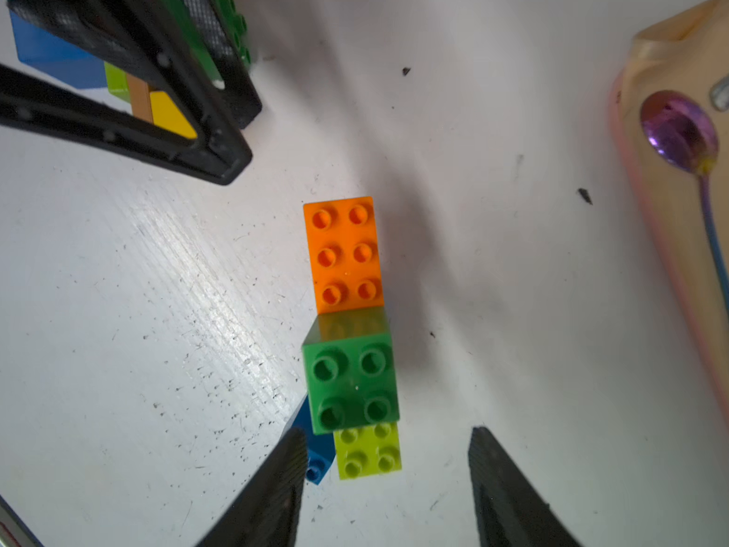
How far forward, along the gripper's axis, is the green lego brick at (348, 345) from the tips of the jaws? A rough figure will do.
Around 2 cm to go.
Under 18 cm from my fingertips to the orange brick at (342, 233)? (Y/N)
Y
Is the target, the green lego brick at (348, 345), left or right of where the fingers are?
Left, as far as I can tell.
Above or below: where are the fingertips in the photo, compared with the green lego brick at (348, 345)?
In the photo, the fingertips are below the green lego brick at (348, 345).
